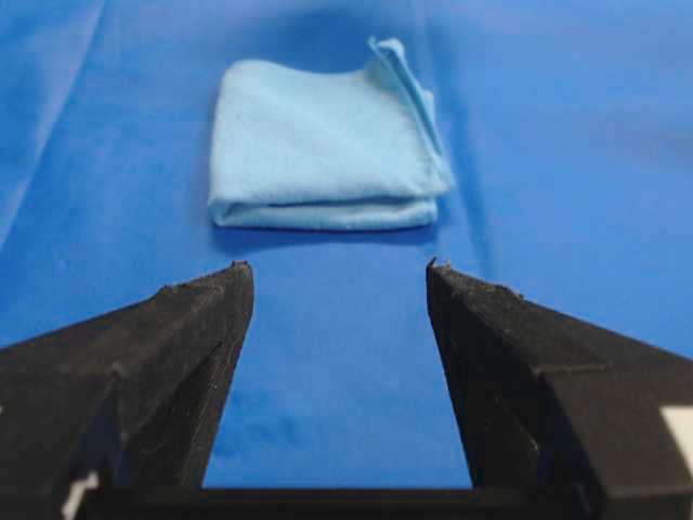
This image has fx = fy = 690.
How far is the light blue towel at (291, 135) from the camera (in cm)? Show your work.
Real span ≈ 14.8 cm
Edge pixels: (212, 135), (436, 135)
Span in pixels = 436 − 212 = 224 px
Distance from the camera = focal length × real span / span in pixels = 690 × 14.8 / 224 = 45.6 cm
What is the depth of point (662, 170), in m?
0.437
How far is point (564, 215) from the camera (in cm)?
41.4
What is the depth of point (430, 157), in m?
0.431
